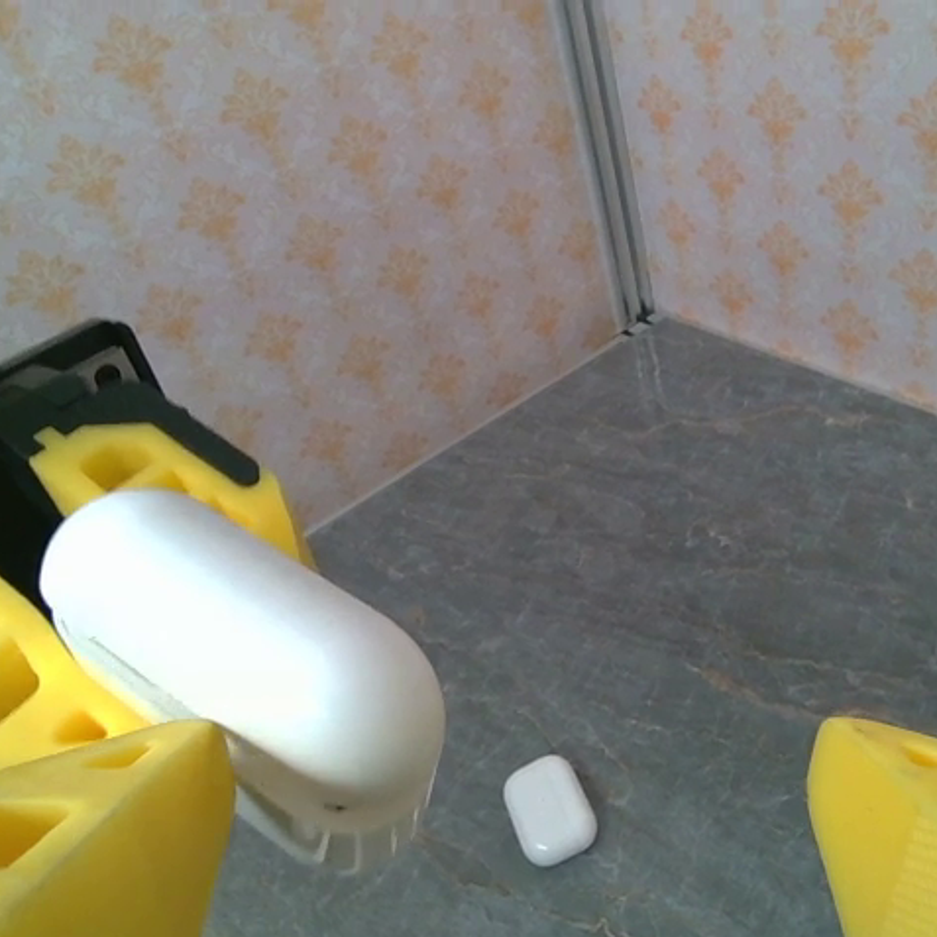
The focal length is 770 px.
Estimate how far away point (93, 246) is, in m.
0.612
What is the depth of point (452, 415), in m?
0.871
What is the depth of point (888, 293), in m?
0.643
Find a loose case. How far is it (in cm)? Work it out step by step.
Location: (549, 812)
Edge pixels: (528, 764), (570, 858)
Span in pixels = √((570 − 528)² + (858 − 764)²) = 103 px
Actual span ≈ 5.7 cm
Distance = focal length × actual span ÷ span in pixels = 770 × 5.7 ÷ 103 = 42.6 cm
